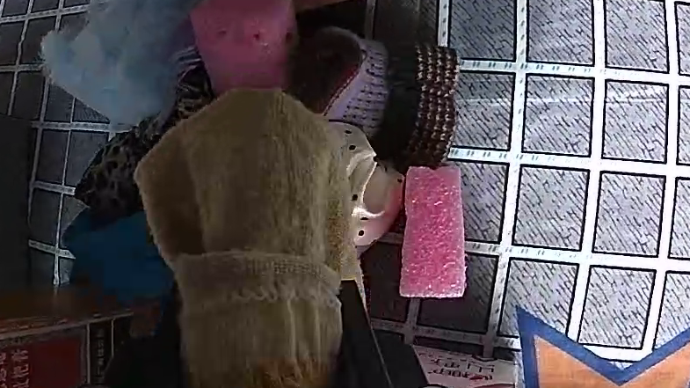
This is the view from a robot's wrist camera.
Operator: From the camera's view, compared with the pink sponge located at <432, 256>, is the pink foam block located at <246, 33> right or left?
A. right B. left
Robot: B.
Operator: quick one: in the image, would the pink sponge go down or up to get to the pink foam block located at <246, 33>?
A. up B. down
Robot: A.
